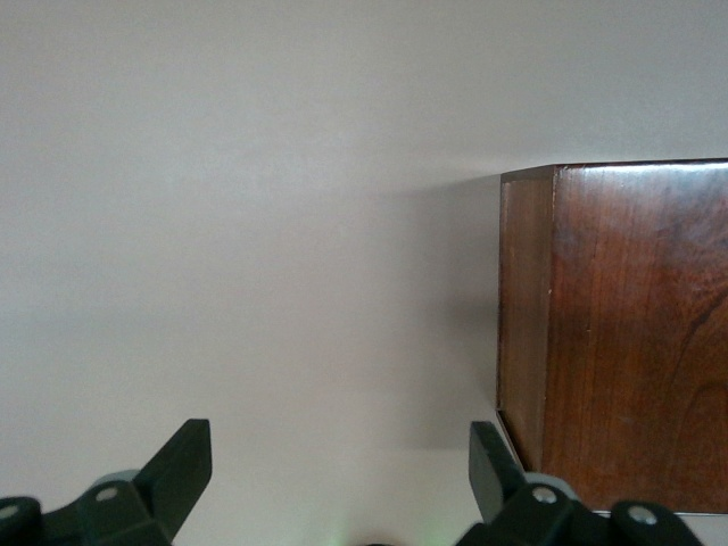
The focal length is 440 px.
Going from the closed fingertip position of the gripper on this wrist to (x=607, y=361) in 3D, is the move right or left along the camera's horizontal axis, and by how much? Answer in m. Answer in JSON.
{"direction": "right", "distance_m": 0.235}

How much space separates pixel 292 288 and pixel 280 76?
290mm

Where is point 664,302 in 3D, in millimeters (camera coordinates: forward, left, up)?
(396, -269, -22)

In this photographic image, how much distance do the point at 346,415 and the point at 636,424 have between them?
0.392 m

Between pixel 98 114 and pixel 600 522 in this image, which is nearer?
pixel 600 522

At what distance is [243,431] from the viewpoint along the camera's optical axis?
0.691 m

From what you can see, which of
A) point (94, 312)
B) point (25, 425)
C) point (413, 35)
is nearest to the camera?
point (413, 35)

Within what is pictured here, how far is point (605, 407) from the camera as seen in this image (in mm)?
419

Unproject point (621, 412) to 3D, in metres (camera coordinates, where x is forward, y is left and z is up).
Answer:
(0.418, -0.243, -0.129)

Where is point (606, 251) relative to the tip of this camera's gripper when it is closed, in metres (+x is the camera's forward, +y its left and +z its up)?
(0.227, -0.224, 0.085)

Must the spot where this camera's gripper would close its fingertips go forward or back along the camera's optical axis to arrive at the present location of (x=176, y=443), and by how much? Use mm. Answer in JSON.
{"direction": "back", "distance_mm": 33}

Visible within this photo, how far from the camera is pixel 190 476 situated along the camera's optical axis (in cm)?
13.5

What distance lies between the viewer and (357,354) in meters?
0.653

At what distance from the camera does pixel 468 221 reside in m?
0.605

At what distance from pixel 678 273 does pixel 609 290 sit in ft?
0.200

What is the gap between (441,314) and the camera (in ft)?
2.075

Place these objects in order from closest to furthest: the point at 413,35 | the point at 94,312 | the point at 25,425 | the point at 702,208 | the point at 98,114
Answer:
1. the point at 702,208
2. the point at 413,35
3. the point at 98,114
4. the point at 94,312
5. the point at 25,425

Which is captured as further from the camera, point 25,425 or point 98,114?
point 25,425

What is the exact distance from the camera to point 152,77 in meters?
0.600

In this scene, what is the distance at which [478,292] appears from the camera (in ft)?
2.043

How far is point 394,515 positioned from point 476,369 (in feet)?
0.915

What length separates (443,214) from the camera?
60.6cm

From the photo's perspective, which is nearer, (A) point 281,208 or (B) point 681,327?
(B) point 681,327

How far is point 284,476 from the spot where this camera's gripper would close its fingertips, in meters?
0.606

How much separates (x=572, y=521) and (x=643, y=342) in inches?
14.70

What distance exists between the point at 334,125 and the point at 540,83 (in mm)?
273

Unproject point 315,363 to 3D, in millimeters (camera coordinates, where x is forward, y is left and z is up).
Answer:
(661, 78, -128)
